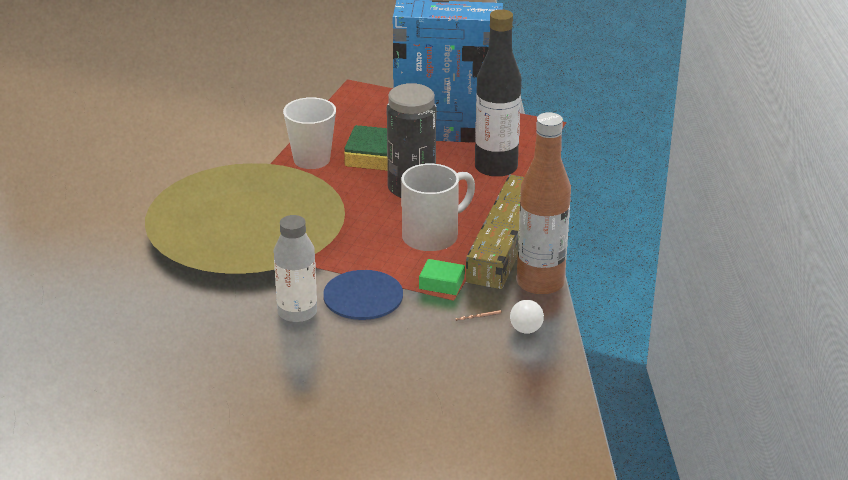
(1) What's the camera's distance to the box at [443, 57]?
Solution: 2.12 m or so.
(2) What's the distance to the cup at [310, 131] from the camera position?
Solution: Its depth is about 2.09 m.
(3) Could you check which is nearer to the camera, the point at [325, 150] or the point at [355, 361]?
Solution: The nearer one is the point at [355, 361].
